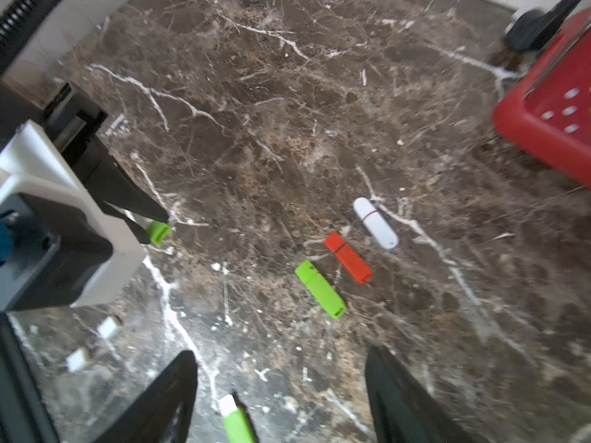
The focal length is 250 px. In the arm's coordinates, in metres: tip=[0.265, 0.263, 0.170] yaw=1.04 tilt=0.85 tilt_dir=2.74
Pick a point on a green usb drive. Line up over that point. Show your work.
Green usb drive: pixel (329, 299)
Where the gripper would land: (309, 339)
Error right in the image: about 0.022 m
Error up in the image: about 0.034 m
Image right, in the arm's axes = (cos(yaw), sin(yaw)) = (cos(1.04), sin(1.04)) = (0.506, 0.862)
Image up, in the arm's axes = (-sin(yaw), cos(yaw)) = (-0.862, 0.506)
Move = error right * image right + error up * image up = 0.022 * (0.506, 0.862) + 0.034 * (-0.862, 0.506) = (-0.018, 0.036) m
New position = tip + move = (0.265, 0.263) + (-0.018, 0.036) = (0.247, 0.299) m
Length of the move = sqrt((-0.018)^2 + 0.036^2) = 0.040 m
Lined up to begin with (within 0.02 m)? 0.040 >= 0.02, so no
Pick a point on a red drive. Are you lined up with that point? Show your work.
Red drive: pixel (354, 263)
Where the gripper would land: (309, 339)
Error right in the image: about 0.048 m
Error up in the image: about 0.066 m
Image right, in the arm's axes = (cos(yaw), sin(yaw)) = (cos(1.04), sin(1.04)) = (0.506, 0.862)
Image up, in the arm's axes = (-sin(yaw), cos(yaw)) = (-0.862, 0.506)
Move = error right * image right + error up * image up = 0.048 * (0.506, 0.862) + 0.066 * (-0.862, 0.506) = (-0.033, 0.075) m
New position = tip + move = (0.265, 0.263) + (-0.033, 0.075) = (0.232, 0.338) m
Length of the move = sqrt((-0.033)^2 + 0.075^2) = 0.082 m
Lined up (within 0.02 m)? 0.082 >= 0.02, so no
